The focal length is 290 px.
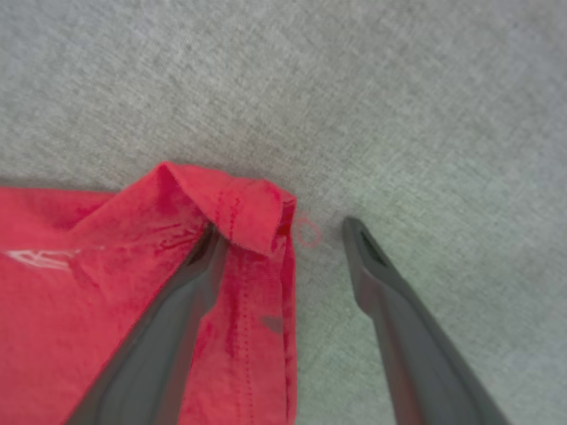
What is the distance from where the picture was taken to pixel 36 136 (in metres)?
0.080

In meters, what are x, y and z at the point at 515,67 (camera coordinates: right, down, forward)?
(0.072, -0.045, 0.088)

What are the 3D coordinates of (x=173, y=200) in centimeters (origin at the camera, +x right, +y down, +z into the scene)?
(-3.3, -0.4, 8.8)

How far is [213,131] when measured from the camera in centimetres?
8.4

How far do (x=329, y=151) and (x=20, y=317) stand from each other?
0.113 metres

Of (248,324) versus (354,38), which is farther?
(248,324)

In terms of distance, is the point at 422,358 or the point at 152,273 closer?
the point at 422,358

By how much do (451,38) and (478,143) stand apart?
0.109ft

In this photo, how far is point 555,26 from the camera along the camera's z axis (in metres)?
0.087

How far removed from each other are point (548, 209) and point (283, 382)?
11.4 centimetres

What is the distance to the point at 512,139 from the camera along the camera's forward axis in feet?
0.308

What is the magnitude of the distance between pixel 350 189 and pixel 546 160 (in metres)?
0.070

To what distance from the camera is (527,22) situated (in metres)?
0.085

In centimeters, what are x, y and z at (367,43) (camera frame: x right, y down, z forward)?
(2.4, -4.8, 8.2)

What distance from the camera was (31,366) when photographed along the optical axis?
96 millimetres

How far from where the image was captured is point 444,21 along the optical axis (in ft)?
0.271

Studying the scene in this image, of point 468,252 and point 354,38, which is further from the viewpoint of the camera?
point 468,252

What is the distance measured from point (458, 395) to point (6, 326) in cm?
13.0

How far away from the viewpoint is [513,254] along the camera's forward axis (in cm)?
10.5

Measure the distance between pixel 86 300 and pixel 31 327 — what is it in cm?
2.2

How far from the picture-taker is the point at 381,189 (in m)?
0.093
